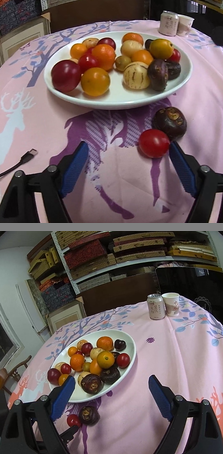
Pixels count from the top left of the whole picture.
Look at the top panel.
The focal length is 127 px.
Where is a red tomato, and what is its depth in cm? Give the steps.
Location: (154, 143)
Opposite edges: (150, 158), (156, 129)
Apparent size = √((156 − 150)² + (158 − 129)²) = 30 px
True size ≈ 2.9 cm
Distance from the camera = focal length × true size ÷ apparent size = 127 × 2.9 ÷ 30 = 12.3 cm
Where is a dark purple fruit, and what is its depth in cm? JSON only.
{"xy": [170, 123], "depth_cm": 12.8}
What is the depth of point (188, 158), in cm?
8.2
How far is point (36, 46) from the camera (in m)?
0.332
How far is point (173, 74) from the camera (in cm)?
17.6
